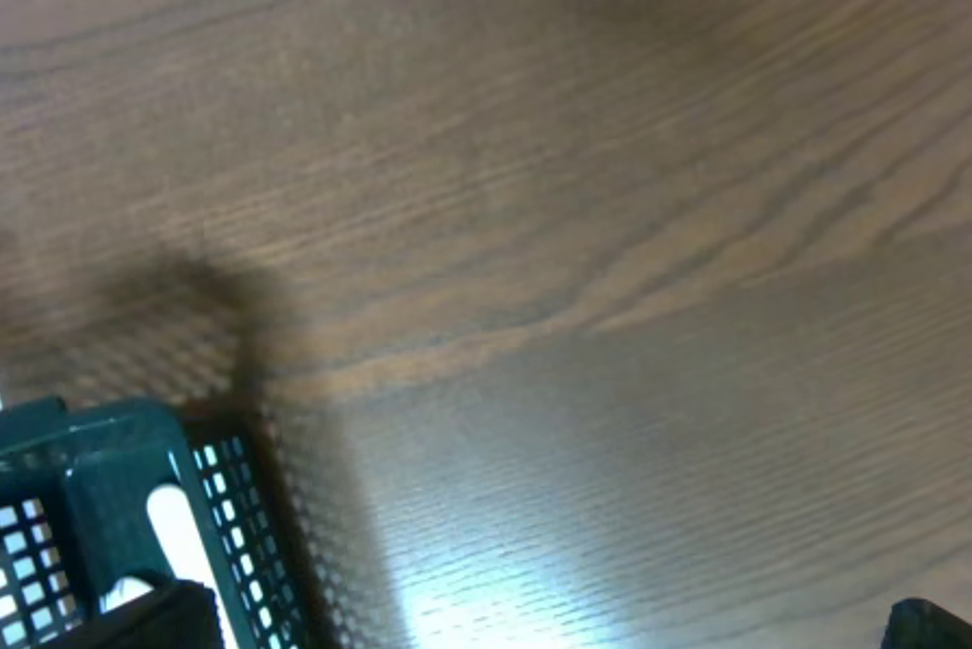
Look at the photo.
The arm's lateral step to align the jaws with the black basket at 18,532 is 9.6 in left.
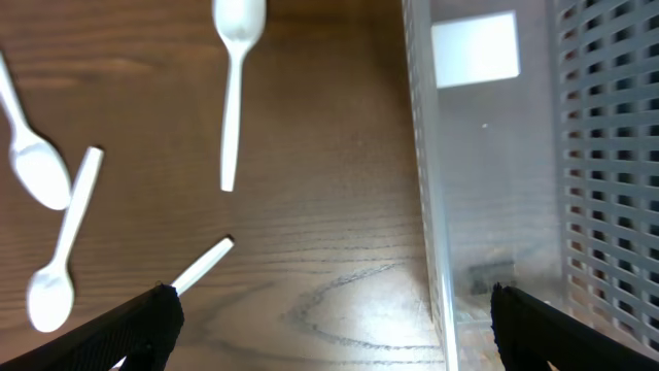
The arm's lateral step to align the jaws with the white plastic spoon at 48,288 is 9.3 in left.
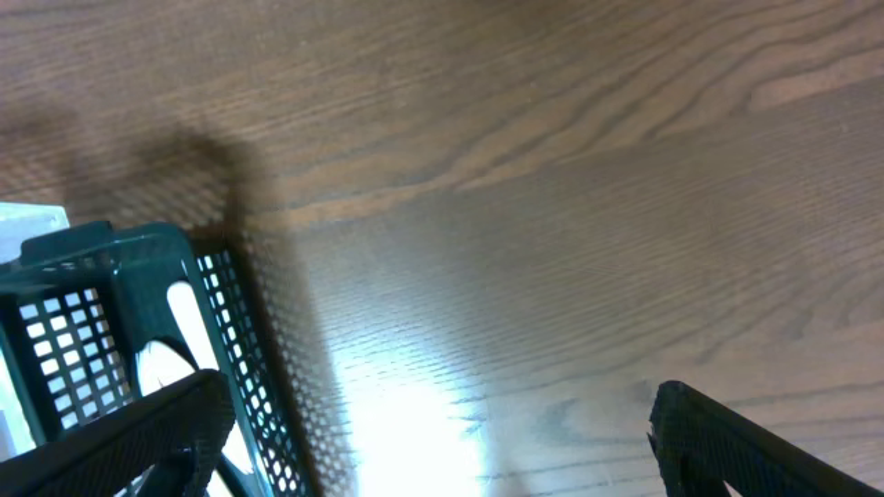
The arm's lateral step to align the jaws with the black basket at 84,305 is 9.9 in left.
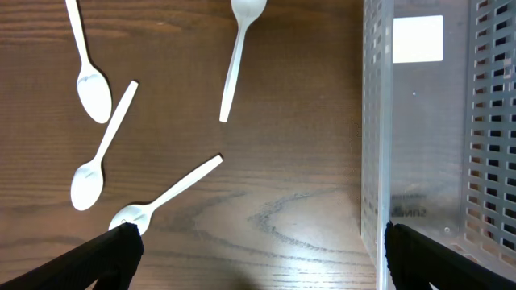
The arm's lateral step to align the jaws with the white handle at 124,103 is 6.0 in left.
